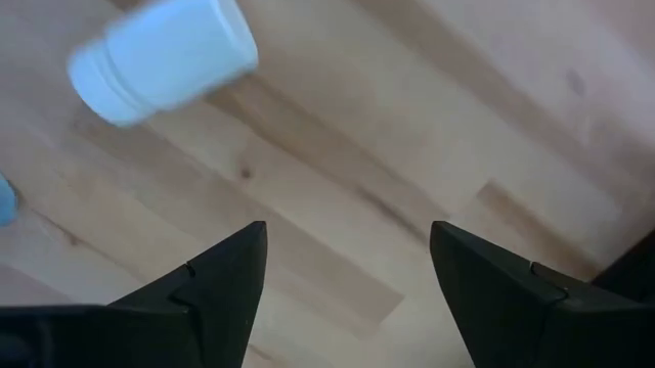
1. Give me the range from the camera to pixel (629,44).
Approximately 0.154 meters.
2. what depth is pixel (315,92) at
Approximately 0.166 meters.
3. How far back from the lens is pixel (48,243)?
Approximately 0.200 meters.
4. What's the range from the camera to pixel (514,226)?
Approximately 0.185 meters.
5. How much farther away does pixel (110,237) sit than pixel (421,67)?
Approximately 0.036 meters.
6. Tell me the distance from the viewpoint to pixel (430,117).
Approximately 0.168 meters.
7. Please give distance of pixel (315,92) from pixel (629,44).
Approximately 0.148 meters.
